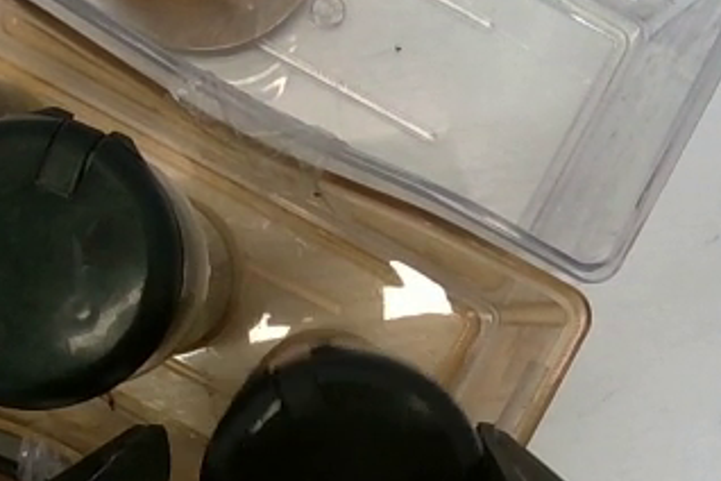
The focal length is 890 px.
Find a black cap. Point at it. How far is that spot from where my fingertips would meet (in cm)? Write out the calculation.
Where the fingertips would meet: at (316, 450), depth ≈ 14.9 cm
Black cap: at (32, 230), depth ≈ 12.1 cm
Ahead = object depth - fingertip depth = 12.1 - 14.9 = -2.8 cm
Right of the fingertips ≈ -3.8 cm
Down from the fingertips ≈ -3.3 cm
Distance = sqrt(ahead^2 + right^2 + down^2) = sqrt((-2.8)^2 + (-3.8)^2 + (-3.3)^2) = 5.8 cm
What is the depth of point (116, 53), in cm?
17.6
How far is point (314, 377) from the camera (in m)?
0.12
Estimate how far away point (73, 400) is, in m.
0.12
